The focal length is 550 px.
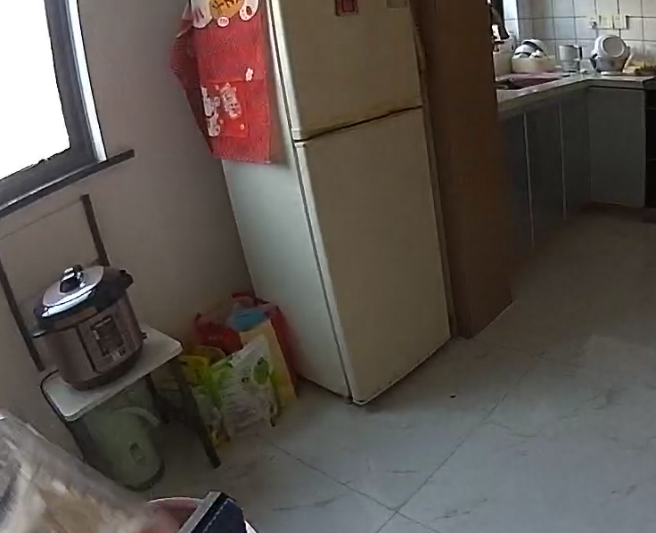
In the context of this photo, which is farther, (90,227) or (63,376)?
(90,227)

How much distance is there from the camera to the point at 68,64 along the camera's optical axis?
1.620m

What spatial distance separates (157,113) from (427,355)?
48.81 inches

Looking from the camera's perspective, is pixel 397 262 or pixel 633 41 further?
pixel 633 41

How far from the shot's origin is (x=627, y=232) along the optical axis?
254.8 cm

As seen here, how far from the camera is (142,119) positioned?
1697 millimetres

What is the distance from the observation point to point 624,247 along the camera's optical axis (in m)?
2.394

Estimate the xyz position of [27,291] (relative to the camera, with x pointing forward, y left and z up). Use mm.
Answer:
(1517, 941, -42)

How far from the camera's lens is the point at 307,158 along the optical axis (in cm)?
140.8

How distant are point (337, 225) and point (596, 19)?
99.76 inches

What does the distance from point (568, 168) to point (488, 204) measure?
105.7 centimetres

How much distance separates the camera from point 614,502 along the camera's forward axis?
3.662ft

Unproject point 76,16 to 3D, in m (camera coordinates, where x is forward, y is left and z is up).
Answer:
(1.481, 0.834, 0.790)

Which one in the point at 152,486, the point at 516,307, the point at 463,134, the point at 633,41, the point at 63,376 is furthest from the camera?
the point at 633,41

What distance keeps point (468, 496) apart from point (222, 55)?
1.398 m

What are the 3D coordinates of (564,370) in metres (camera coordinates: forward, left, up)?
(1.655, -0.769, -0.335)

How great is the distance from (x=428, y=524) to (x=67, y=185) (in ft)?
4.664

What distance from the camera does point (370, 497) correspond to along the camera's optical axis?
4.463ft

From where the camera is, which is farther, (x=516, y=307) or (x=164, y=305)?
(x=516, y=307)

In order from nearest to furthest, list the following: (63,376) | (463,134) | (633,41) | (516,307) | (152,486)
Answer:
(63,376) → (152,486) → (463,134) → (516,307) → (633,41)

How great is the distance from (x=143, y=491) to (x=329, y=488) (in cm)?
62.3

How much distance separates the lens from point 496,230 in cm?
195.9

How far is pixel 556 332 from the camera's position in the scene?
1.875m
